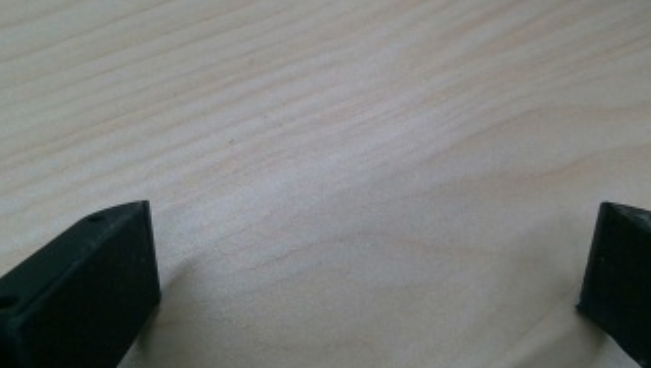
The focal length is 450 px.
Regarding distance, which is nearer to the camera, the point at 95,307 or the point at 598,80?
the point at 95,307

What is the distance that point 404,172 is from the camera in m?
0.11

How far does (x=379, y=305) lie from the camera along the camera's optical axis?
9.6 cm

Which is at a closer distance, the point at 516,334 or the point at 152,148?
the point at 516,334

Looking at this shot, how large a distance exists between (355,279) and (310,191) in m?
0.02

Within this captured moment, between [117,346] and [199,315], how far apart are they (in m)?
0.02

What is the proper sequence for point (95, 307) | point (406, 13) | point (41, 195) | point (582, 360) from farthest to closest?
point (406, 13) → point (41, 195) → point (582, 360) → point (95, 307)

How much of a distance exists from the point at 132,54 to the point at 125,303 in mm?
84

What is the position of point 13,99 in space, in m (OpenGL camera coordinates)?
(-0.087, 0.024, -0.125)

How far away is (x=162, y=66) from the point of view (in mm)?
129

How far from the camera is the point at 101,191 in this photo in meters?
0.11

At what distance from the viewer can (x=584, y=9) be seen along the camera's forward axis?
135 millimetres

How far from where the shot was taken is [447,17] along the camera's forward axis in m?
0.14

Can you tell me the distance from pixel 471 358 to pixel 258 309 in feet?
0.15

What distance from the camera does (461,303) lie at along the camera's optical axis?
96 millimetres

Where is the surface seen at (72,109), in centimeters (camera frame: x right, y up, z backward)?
(-6.9, 2.0, -12.3)

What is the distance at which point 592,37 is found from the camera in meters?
0.13

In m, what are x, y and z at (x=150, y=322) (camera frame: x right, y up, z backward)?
(-0.038, -0.030, -0.095)

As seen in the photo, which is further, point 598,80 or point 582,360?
point 598,80

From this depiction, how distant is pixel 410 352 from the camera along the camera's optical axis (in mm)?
91

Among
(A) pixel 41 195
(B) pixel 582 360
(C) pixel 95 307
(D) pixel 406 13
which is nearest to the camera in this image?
(C) pixel 95 307

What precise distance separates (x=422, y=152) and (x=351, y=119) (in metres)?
0.02
